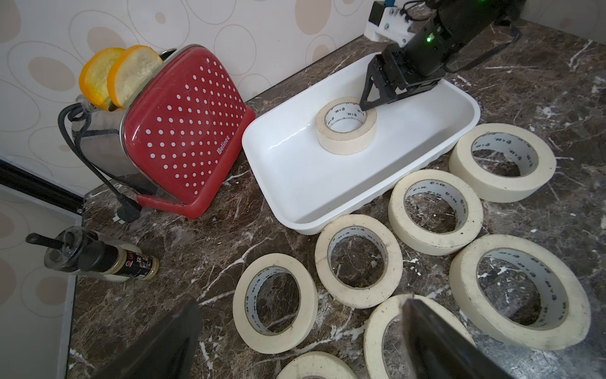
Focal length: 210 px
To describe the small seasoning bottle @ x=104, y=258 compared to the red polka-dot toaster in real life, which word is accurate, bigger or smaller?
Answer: smaller
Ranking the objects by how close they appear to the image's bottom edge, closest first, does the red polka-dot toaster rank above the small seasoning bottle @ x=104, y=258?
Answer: no
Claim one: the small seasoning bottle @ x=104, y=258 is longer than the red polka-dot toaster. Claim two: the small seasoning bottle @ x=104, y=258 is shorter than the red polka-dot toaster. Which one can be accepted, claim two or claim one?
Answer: claim two
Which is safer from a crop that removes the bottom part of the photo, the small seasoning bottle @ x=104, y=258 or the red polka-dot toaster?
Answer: the red polka-dot toaster
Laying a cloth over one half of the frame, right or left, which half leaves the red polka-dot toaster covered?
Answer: left
